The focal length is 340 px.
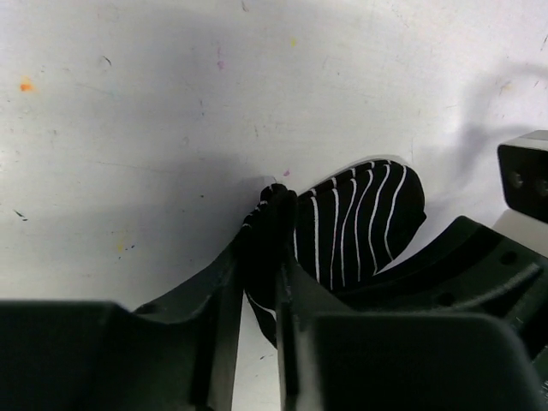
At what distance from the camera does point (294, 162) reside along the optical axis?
0.15 meters

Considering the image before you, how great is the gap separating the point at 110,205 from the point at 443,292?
149 mm

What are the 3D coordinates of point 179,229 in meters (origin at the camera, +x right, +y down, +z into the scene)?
(-0.037, 0.008, 0.133)

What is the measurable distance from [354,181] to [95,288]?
0.13 meters

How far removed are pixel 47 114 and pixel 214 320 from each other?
0.249ft

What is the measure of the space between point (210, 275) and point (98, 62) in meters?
0.07

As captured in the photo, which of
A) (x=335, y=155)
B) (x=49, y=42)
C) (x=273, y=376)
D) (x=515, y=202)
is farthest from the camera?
(x=273, y=376)

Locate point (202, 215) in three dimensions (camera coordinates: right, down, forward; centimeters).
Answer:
(-2.9, 0.3, 13.7)

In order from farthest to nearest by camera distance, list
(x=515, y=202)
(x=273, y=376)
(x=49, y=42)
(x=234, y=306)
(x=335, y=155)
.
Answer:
(x=273, y=376), (x=515, y=202), (x=335, y=155), (x=234, y=306), (x=49, y=42)

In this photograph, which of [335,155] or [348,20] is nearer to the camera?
[348,20]

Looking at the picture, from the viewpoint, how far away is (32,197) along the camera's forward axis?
0.10 metres

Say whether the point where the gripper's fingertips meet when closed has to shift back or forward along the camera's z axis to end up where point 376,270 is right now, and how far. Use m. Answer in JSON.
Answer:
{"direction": "forward", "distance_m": 0.057}

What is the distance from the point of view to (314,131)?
152 mm

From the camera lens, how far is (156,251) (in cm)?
13.1

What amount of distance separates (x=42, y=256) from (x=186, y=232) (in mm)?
49

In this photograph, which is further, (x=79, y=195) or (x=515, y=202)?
(x=515, y=202)

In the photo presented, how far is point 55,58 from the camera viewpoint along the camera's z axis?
0.302ft

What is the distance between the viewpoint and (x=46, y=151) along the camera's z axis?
0.10 metres

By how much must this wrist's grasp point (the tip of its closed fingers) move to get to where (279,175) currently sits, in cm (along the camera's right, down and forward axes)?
(0.9, -3.2, 0.1)

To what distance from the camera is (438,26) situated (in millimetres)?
169

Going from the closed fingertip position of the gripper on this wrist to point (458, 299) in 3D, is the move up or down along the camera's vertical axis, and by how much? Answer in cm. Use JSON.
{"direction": "down", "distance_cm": 2.4}

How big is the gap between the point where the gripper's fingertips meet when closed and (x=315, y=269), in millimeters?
43

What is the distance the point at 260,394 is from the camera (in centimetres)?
20.8

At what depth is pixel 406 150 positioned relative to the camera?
7.60 inches

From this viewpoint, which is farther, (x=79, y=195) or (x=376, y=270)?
(x=376, y=270)

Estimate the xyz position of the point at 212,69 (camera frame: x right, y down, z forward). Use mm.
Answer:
(-21, -48, 117)

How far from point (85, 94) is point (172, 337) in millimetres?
84
